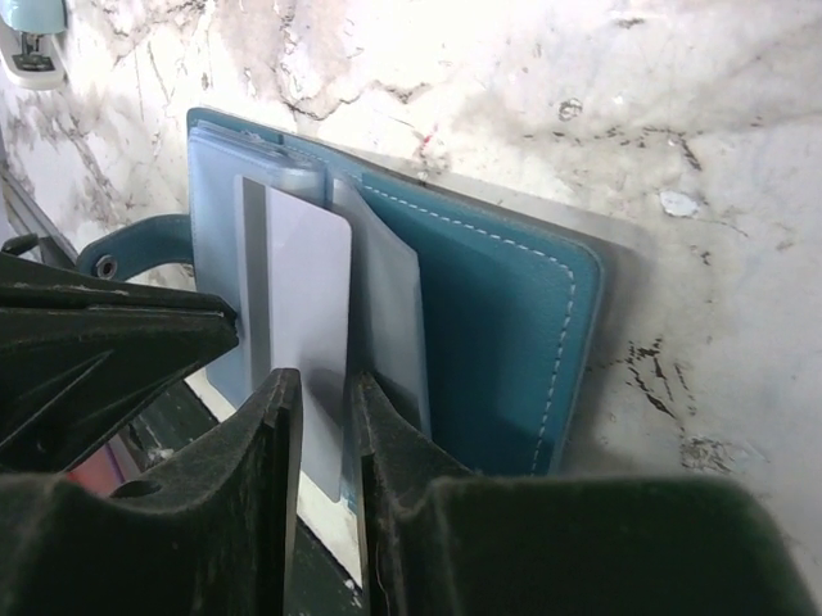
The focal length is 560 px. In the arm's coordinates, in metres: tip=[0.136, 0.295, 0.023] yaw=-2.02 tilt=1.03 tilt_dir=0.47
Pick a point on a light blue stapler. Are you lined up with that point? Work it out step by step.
Light blue stapler: at (30, 54)
Spot straight below the gripper: (328, 380)
Offset right in the image ≈ -0.262 m
Offset up in the image ≈ 0.106 m
Image right, in the arm's axes = (cos(yaw), sin(yaw)) = (cos(-2.02), sin(-2.02)) = (-0.434, -0.901)
Image up, in the arm's axes = (-sin(yaw), cos(yaw)) = (0.901, -0.434)
Move = offset right · image right + offset up · image up = -0.262 · (-0.434, -0.901) + 0.106 · (0.901, -0.434) = (0.209, 0.190) m
Target = tip + move = (0.136, 0.295) + (0.209, 0.190) = (0.345, 0.485) m
Distance to move = √(0.209² + 0.190²) = 0.282 m
Lined up (within 0.02 m)? 0.282 ≥ 0.02, so no
